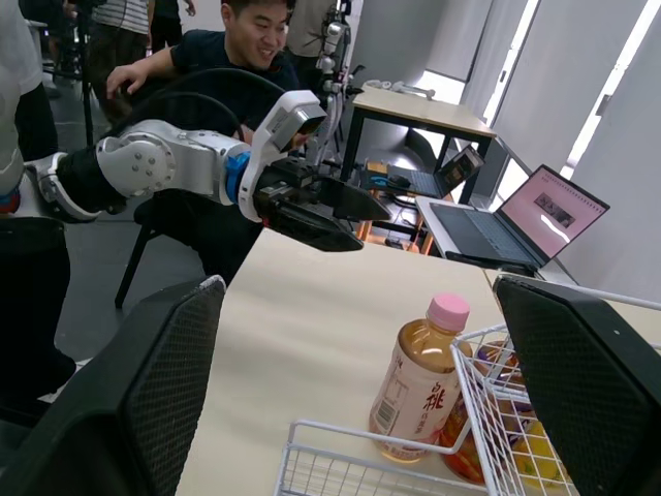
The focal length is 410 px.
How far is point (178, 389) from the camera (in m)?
0.072
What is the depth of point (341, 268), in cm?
61.3
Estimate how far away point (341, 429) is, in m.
0.278
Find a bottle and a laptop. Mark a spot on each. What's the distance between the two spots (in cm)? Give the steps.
Bottle: pixel (418, 393), depth ~ 31.9 cm
Laptop: pixel (549, 211), depth ~ 107.6 cm
Offset in the image plane ~ 55.7 cm
Depth offset = 107.6 - 31.9 = 75.7 cm
Distance = sqrt(offset in the image plane**2 + depth offset**2) = sqrt(55.7**2 + 75.7**2) = 94.0 cm
